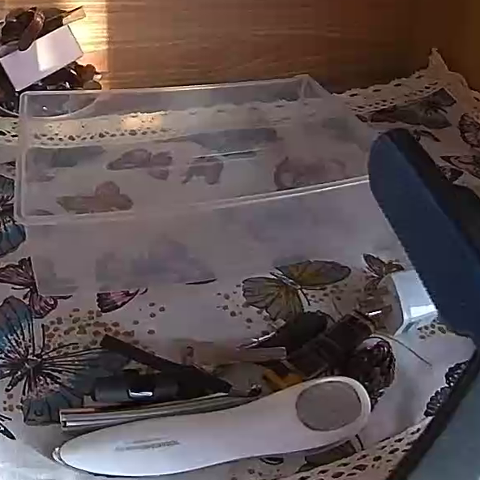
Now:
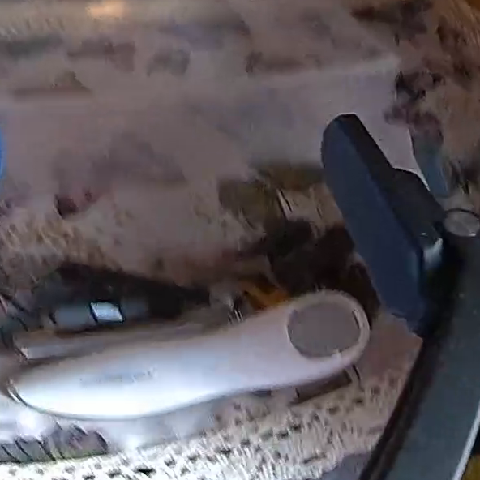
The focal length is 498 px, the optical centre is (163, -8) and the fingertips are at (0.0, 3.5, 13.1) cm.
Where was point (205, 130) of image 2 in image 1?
[234, 232]
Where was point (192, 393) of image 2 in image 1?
[213, 458]
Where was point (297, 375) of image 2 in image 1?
[306, 444]
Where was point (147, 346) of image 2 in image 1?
[176, 419]
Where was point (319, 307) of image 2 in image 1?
[326, 389]
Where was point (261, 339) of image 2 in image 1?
[275, 415]
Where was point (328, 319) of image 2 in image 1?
[334, 399]
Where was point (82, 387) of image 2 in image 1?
[116, 452]
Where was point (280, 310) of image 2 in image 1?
[294, 391]
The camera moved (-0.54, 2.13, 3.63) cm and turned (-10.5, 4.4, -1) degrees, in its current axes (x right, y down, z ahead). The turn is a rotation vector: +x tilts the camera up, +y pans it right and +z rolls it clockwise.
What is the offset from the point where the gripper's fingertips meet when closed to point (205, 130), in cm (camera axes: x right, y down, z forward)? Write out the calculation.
Same point in image 1: (234, 232)
Lens distortion: too large to triangulate
Depth by eye ≈ 26.2 cm
Right of the camera ≈ 2.3 cm
Down from the camera ≈ 7.5 cm
Offset = (right, down, depth) − fingertips = (2.3, 7.5, 26.2) − (0.0, 3.5, 13.1) = (2.3, 4.0, 13.1) cm
Between the fingers? no
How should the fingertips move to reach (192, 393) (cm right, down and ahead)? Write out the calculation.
Same point in image 1: (213, 458)
Lens distortion: too large to triangulate
Depth by eye ≈ 14.5 cm
Right of the camera ≈ 1.1 cm
Down from the camera ≈ 15.4 cm
Offset = (right, down, depth) − fingertips = (1.1, 15.4, 14.5) − (0.0, 3.5, 13.1) = (1.1, 11.9, 1.4) cm
Between the fingers? no
